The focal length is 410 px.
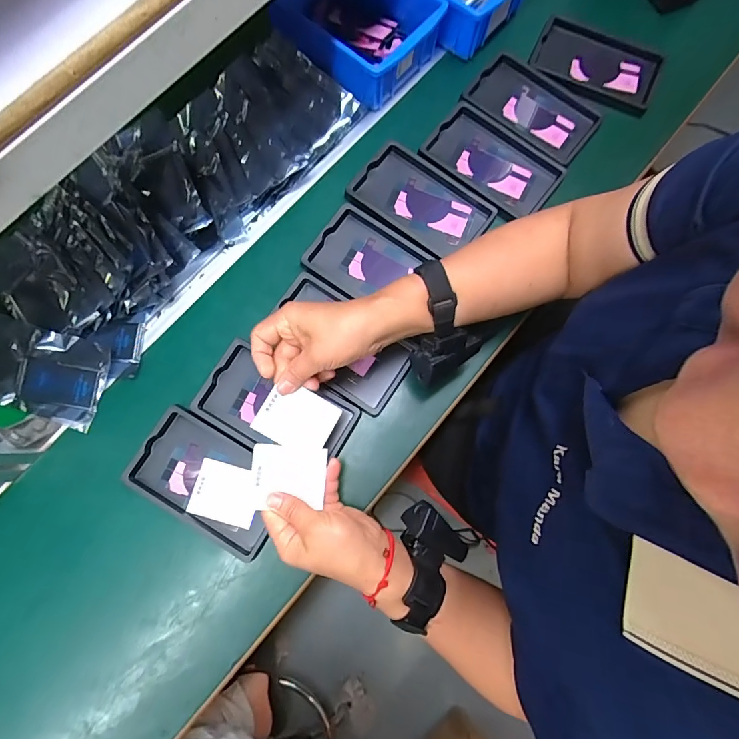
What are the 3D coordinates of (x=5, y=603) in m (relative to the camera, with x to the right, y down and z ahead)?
(-0.358, 0.230, 0.402)

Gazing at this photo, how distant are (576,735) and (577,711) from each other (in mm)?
12

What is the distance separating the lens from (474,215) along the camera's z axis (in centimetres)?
48.7

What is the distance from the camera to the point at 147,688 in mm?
389

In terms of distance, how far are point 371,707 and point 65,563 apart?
2.980ft

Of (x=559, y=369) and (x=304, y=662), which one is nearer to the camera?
(x=559, y=369)

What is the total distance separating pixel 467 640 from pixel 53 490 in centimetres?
43.1

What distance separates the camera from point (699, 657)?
0.556ft

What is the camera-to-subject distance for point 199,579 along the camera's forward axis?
1.343ft

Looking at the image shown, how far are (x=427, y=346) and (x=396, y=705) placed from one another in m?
1.060

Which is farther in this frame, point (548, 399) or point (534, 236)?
point (534, 236)

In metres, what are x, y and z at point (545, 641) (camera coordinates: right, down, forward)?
(0.105, 0.163, 0.245)

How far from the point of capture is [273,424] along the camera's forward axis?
374mm

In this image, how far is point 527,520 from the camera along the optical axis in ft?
0.962

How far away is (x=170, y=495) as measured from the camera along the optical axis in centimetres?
42.2

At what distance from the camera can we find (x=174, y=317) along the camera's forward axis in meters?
0.466

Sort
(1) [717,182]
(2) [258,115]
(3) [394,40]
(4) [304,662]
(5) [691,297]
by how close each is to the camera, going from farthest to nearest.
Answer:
1. (4) [304,662]
2. (3) [394,40]
3. (2) [258,115]
4. (1) [717,182]
5. (5) [691,297]

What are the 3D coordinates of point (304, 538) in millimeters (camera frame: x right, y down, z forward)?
(-54, 139, 337)

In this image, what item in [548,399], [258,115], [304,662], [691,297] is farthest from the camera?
[304,662]

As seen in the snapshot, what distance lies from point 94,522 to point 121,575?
60 millimetres

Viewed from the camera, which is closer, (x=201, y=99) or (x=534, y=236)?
(x=534, y=236)

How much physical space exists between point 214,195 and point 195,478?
1.055 ft

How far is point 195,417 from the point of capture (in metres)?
0.432
